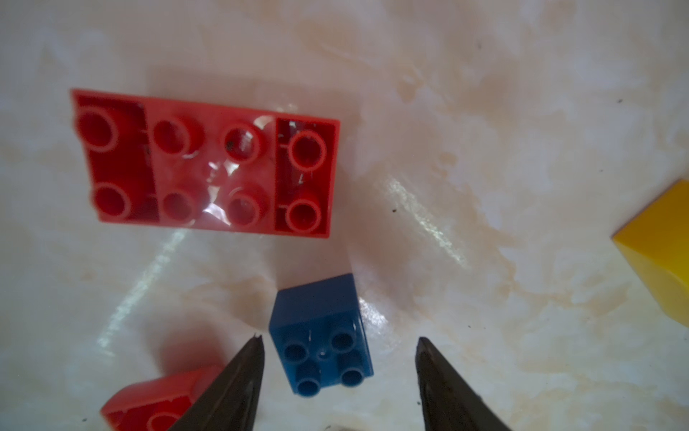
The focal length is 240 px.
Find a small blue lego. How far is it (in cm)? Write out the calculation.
Pixel: (317, 328)
Edges: (276, 347), (363, 327)
Apparent span = sqrt((363 - 276)**2 + (347 - 327)**2) = 89 px
Physical span ~ 3.1 cm
Distance from the camera = focal length * physical span / apparent span = 240 * 3.1 / 89 = 8.4 cm
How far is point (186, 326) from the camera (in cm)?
10.2
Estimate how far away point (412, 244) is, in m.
0.096
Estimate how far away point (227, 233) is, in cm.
9.0
